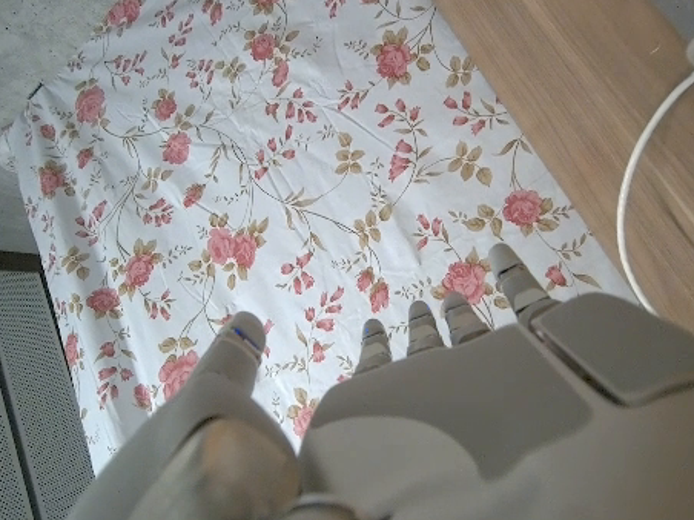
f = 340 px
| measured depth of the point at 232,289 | 0.565 metres |
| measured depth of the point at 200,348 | 0.559 metres |
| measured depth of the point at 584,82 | 0.276 metres |
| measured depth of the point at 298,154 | 0.563 metres |
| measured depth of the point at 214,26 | 0.672 metres |
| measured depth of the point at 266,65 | 0.613 metres |
